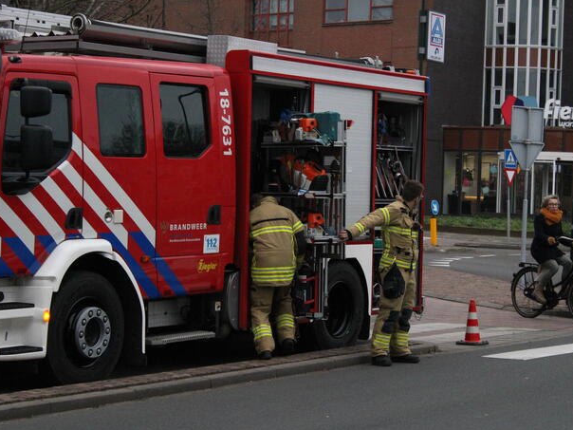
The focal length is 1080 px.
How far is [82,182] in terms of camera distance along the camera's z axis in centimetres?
893

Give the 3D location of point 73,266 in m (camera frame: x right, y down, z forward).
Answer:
(-1.78, 0.43, 9.02)

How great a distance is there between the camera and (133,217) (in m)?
9.38

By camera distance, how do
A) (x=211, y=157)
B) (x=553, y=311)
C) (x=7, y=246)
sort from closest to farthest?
(x=7, y=246)
(x=211, y=157)
(x=553, y=311)

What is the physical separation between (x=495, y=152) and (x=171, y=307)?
41.2 metres

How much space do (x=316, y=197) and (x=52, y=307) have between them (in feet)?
11.1

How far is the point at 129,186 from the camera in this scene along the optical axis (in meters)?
9.34

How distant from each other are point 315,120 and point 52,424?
4486 millimetres

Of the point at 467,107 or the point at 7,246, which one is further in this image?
the point at 467,107

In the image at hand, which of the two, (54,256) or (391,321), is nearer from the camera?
(54,256)

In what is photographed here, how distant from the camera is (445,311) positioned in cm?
1689

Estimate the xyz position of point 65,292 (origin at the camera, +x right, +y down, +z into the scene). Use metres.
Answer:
(-1.79, 0.63, 8.73)

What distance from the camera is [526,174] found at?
18.3 m

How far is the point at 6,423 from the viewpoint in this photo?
7.61 meters

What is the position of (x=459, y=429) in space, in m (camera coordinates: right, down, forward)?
(1.23, 1.53, 7.68)

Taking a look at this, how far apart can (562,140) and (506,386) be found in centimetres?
4086

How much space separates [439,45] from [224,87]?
20.5 meters

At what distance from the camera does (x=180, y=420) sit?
787 centimetres

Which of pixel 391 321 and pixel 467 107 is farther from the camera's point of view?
pixel 467 107

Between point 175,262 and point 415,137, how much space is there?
4.18 metres

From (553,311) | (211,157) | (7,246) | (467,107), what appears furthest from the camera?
(467,107)

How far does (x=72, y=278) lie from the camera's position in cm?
886

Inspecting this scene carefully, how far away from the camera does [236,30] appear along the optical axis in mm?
45640
